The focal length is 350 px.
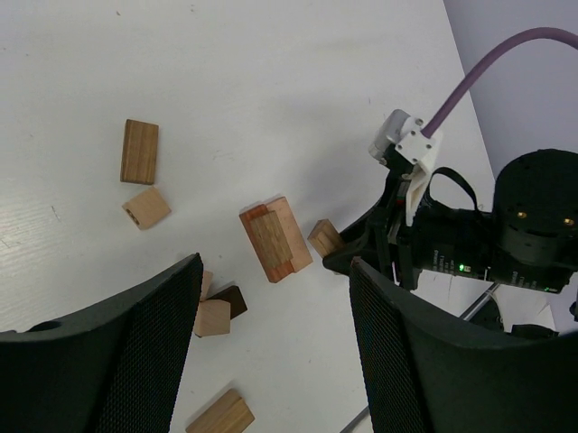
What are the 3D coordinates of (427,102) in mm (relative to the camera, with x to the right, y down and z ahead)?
(245, -204, 614)

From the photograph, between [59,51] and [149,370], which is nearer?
[149,370]

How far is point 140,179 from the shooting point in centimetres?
33.8

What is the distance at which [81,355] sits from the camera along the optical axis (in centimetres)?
6.5

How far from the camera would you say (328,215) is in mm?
475

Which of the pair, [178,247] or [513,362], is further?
[178,247]

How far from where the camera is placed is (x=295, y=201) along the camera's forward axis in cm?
44.9

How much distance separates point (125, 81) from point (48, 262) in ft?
0.61

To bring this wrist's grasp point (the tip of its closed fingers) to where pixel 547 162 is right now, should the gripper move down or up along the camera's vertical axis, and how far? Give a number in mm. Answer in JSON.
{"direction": "up", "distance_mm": 51}

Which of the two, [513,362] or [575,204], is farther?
[575,204]

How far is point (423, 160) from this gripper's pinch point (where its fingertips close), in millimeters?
148

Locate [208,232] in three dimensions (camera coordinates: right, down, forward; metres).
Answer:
(-0.086, 0.015, 0.385)

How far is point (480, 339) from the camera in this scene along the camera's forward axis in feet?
0.21

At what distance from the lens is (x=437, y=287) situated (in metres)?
0.59

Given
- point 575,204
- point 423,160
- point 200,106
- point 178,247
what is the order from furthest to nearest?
point 200,106 → point 178,247 → point 423,160 → point 575,204

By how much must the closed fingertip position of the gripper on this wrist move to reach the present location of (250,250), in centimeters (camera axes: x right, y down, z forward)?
(-3.7, 1.9, 26.1)

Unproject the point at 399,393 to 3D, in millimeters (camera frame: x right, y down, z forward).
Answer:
(25, 40, 80)

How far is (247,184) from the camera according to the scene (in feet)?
1.36

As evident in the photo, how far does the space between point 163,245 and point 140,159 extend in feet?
0.29

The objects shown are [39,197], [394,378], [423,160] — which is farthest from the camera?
[39,197]

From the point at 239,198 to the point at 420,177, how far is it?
21.4 cm

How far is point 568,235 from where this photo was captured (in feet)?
0.65

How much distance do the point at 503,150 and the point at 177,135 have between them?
665 mm

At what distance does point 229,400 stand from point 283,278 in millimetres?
141

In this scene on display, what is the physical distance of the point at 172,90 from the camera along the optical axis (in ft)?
1.23

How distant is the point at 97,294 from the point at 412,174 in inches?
11.50

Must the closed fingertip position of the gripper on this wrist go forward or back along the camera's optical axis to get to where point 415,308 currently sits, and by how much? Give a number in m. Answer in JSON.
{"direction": "back", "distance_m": 0.060}
